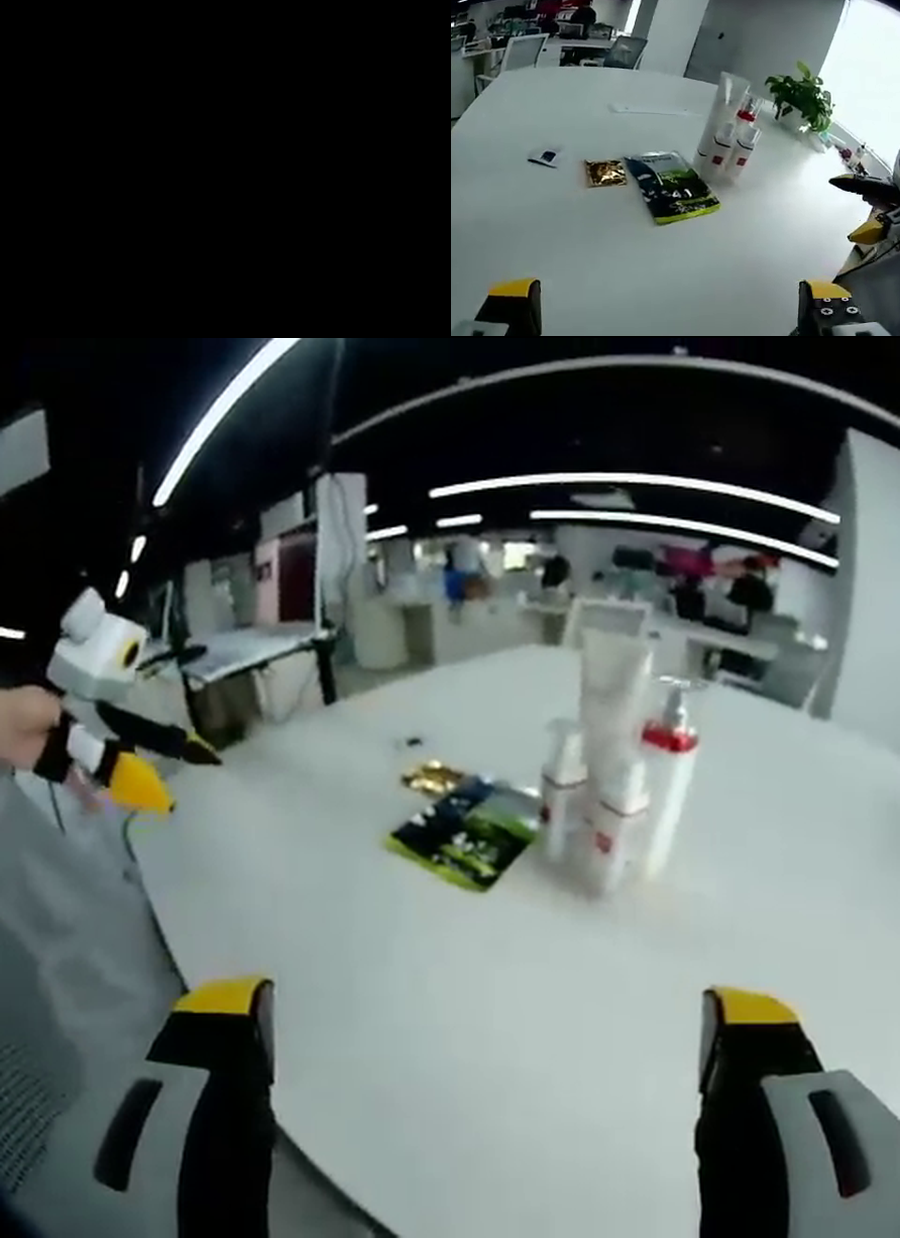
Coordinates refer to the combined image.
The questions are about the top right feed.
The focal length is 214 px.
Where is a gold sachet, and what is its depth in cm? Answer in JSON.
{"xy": [606, 173], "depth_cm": 32.6}
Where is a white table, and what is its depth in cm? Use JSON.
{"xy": [596, 280], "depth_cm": 19.7}
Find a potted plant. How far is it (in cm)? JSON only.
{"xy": [803, 98], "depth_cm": 80.5}
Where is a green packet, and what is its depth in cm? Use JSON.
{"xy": [672, 187], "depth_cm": 33.9}
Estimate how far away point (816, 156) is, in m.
0.769
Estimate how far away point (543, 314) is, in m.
0.150
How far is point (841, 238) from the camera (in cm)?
36.7
